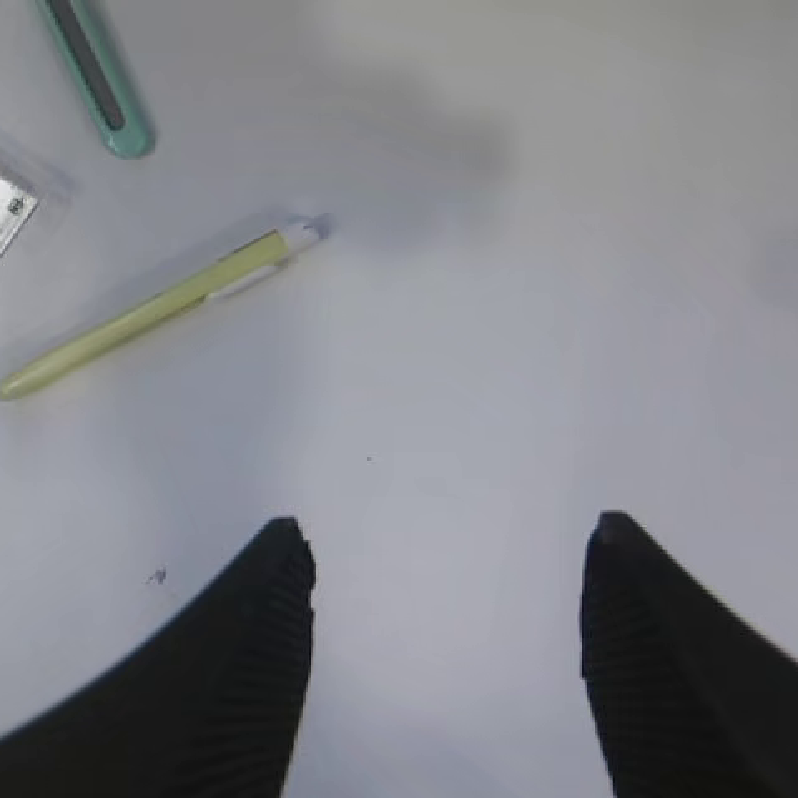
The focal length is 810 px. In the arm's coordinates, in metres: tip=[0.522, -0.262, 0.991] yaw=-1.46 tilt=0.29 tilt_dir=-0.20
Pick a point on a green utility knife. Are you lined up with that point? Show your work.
Green utility knife: pixel (78, 32)
Where the gripper would land: (386, 357)
Gap right in the picture: about -0.107 m
Gap up in the picture: about 0.117 m
Picture right, in the arm's axes = (cos(yaw), sin(yaw)) = (cos(-1.46), sin(-1.46)) = (0.111, -0.994)
Picture up, in the arm's axes = (-sin(yaw), cos(yaw)) = (0.994, 0.111)
Move = gap right * picture right + gap up * picture up = -0.107 * (0.111, -0.994) + 0.117 * (0.994, 0.111) = (0.104, 0.119) m
Target = tip + move = (0.522, -0.262) + (0.104, 0.119) = (0.626, -0.143) m
Length of the move = sqrt(0.104^2 + 0.119^2) = 0.158 m
Lined up (within 0.02 m)? 0.158 >= 0.02, so no
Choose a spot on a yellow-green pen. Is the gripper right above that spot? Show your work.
Yellow-green pen: pixel (256, 258)
Where the gripper would land: (386, 357)
Gap right in the picture: about -0.047 m
Gap up in the picture: about 0.038 m
Picture right, in the arm's axes = (cos(yaw), sin(yaw)) = (cos(-1.46), sin(-1.46)) = (0.111, -0.994)
Picture up, in the arm's axes = (-sin(yaw), cos(yaw)) = (0.994, 0.111)
Move = gap right * picture right + gap up * picture up = -0.047 * (0.111, -0.994) + 0.038 * (0.994, 0.111) = (0.033, 0.051) m
Target = tip + move = (0.522, -0.262) + (0.033, 0.051) = (0.555, -0.211) m
Length of the move = sqrt(0.033^2 + 0.051^2) = 0.061 m
Lined up (within 0.02 m)? 0.061 >= 0.02, so no
